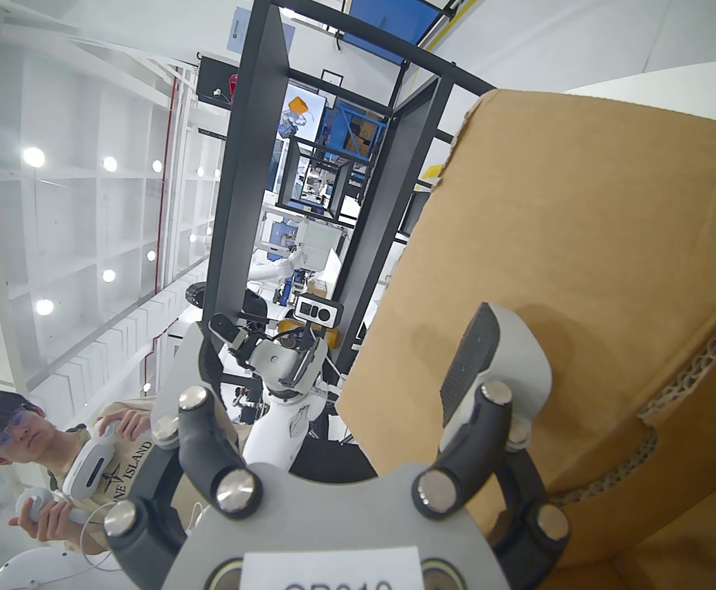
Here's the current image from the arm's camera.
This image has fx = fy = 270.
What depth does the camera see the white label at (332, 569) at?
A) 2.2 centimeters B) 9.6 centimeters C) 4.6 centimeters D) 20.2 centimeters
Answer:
C
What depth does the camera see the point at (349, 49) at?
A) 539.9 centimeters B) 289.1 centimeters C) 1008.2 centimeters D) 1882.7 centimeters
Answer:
B
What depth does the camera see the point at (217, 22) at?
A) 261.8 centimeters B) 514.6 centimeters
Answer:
A
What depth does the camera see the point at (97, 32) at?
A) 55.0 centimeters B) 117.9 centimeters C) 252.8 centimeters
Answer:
C
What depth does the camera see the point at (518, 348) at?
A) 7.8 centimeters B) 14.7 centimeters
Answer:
A
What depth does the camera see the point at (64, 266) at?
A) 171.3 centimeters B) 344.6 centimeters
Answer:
B
